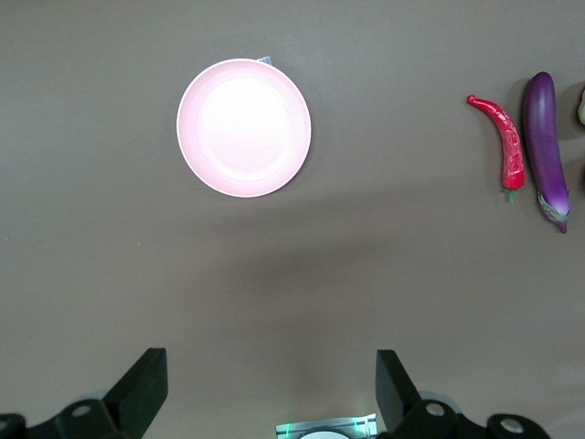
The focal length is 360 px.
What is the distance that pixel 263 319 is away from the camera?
62.3 centimetres

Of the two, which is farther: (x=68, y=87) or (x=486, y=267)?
(x=486, y=267)

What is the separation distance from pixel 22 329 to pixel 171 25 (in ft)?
1.939

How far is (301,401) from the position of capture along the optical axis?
2.186 feet

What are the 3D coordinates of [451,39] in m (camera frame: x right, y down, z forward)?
(0.225, -0.265, 0.507)

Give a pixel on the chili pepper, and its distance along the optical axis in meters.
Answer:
(504,140), 0.535 meters

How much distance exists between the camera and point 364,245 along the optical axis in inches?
23.14

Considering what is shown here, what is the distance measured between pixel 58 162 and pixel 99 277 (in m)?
0.202

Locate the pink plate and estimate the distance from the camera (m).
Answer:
[244, 128], 0.539 m

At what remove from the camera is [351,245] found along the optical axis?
58.8 cm

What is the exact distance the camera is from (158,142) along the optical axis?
1.808 feet

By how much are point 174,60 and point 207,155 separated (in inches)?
5.68

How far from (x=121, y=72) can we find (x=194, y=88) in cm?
11.9

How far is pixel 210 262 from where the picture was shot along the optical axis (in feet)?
1.967

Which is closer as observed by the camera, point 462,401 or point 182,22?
point 182,22

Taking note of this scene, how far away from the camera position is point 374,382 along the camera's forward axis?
0.653 metres

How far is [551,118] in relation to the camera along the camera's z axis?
0.509m

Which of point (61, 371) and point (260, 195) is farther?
point (61, 371)

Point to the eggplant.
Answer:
(545, 137)

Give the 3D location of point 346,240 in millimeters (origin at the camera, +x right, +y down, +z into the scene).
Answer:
(85, 29, 586)
